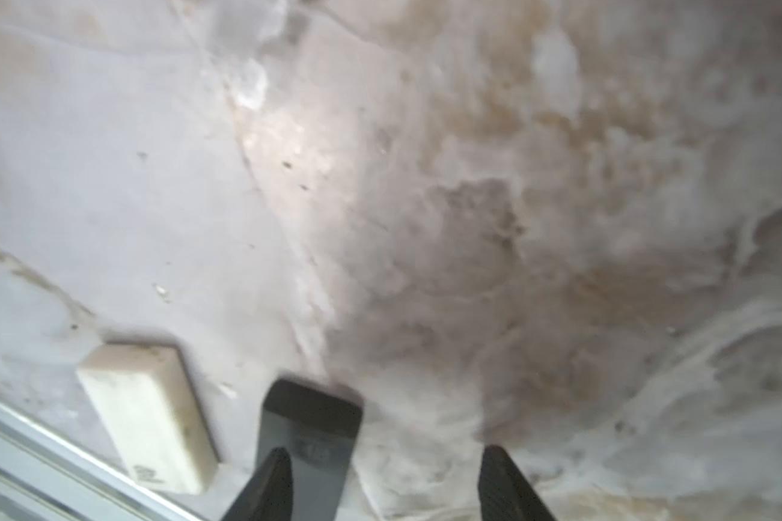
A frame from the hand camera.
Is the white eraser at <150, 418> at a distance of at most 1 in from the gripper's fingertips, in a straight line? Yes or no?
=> No
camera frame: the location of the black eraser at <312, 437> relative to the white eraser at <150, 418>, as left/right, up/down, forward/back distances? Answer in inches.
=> 1.7 right, 0.1 down, 0.3 back
